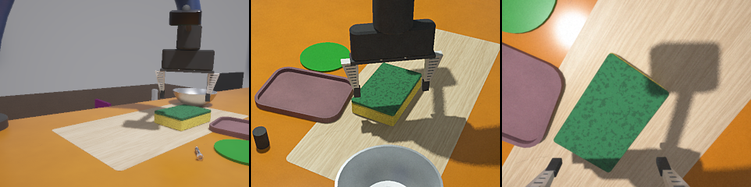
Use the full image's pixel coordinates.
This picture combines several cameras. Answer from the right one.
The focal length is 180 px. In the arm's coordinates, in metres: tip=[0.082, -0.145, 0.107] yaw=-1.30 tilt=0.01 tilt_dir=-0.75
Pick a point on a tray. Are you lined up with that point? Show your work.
Tray: at (517, 94)
Where the gripper would land: (609, 150)
Error right in the picture ≈ -0.105 m
Error up in the picture ≈ 0.058 m
Picture right, in the arm's axes = (cos(yaw), sin(yaw)) = (cos(-1.30), sin(-1.30)) = (0.267, -0.964)
Picture up, in the arm's axes = (-sin(yaw), cos(yaw)) = (0.964, 0.267)
Move = error right × picture right + error up × picture up = -0.105 × (0.267, -0.964) + 0.058 × (0.964, 0.267) = (0.028, 0.117) m
Target = tip + move = (0.082, -0.145) + (0.028, 0.117) = (0.110, -0.028) m
Length of the move = √(0.028² + 0.117²) = 0.120 m
Lined up (within 0.02 m)? 0.120 ≥ 0.02, so no
